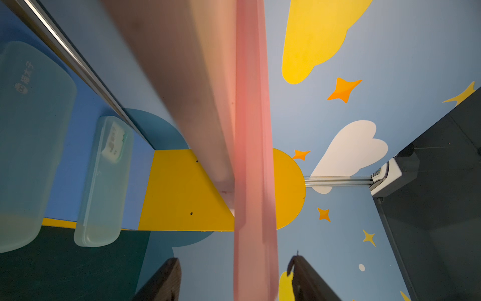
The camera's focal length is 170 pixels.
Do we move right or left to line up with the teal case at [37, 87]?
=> left
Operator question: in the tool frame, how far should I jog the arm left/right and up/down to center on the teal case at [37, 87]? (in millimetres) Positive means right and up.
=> [-236, 75]
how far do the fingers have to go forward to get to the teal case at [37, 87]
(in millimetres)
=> 154
